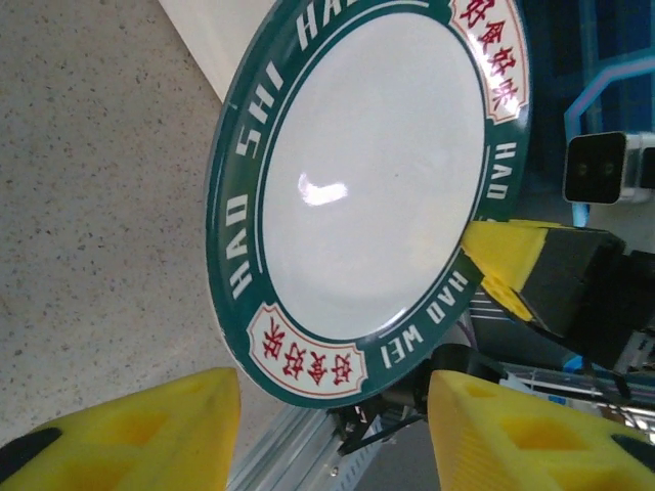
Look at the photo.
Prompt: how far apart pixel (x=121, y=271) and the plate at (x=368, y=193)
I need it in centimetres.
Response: ~20 centimetres

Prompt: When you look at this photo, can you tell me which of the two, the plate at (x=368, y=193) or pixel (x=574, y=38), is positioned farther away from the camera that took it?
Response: I think pixel (x=574, y=38).

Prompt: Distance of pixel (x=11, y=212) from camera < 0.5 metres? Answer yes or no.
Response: Yes

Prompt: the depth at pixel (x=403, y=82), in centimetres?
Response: Somewhere near 15 centimetres.

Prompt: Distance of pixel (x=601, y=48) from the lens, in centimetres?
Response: 49 centimetres, roughly.

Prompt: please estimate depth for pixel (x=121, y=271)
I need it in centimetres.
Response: Looks like 28 centimetres.

